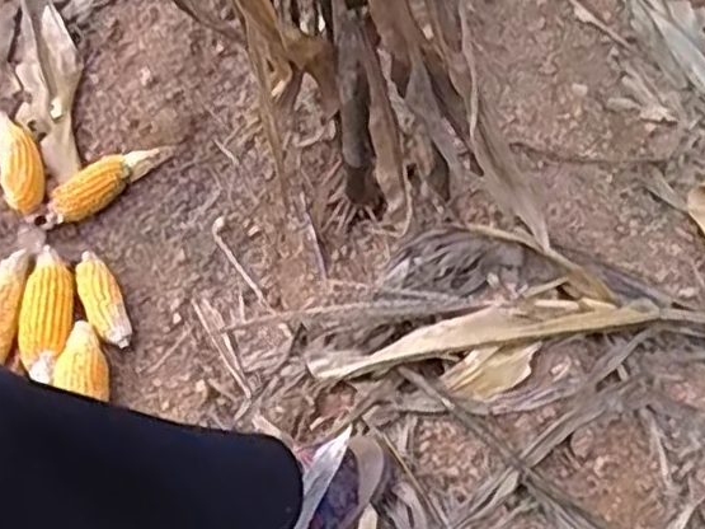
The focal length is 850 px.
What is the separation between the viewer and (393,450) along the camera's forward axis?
0.72 m

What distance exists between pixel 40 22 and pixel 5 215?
0.32 m

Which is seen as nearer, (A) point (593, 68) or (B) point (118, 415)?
(B) point (118, 415)

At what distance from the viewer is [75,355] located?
2.683 feet

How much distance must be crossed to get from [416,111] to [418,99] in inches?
0.51

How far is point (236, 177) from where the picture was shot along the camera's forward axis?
932mm

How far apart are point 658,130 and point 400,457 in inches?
21.33

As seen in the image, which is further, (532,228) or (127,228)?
(127,228)

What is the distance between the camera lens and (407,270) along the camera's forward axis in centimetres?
78.6

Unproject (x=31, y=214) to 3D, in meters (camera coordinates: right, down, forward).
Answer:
(-0.362, -0.057, 0.949)

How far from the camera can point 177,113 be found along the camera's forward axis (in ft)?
3.19

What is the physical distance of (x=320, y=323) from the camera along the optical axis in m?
0.80

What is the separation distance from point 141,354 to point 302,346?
0.560 ft

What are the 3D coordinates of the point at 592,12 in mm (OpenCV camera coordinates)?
(319, -335, 1126)

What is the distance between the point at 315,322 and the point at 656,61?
1.942 feet

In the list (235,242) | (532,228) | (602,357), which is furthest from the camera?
(235,242)

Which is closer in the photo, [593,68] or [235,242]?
[235,242]

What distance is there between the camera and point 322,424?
774 mm

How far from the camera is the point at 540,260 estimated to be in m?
0.80

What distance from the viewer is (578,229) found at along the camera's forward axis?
0.91m

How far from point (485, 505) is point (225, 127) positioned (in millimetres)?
514

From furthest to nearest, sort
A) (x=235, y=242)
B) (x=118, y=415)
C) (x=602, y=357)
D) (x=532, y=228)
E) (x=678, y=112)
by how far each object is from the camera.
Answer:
(x=678, y=112) → (x=235, y=242) → (x=602, y=357) → (x=532, y=228) → (x=118, y=415)

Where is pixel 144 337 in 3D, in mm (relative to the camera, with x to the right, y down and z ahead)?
(-212, 74, 859)
